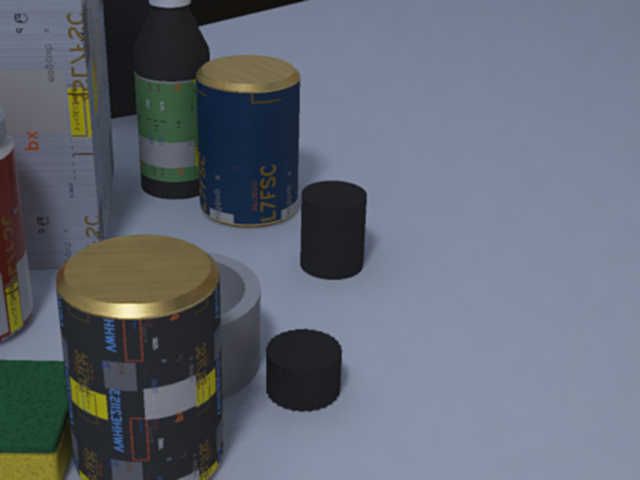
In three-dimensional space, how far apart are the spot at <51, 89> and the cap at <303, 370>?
About 24 centimetres
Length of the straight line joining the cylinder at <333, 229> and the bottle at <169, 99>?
About 17 centimetres
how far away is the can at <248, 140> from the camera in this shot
About 71 centimetres
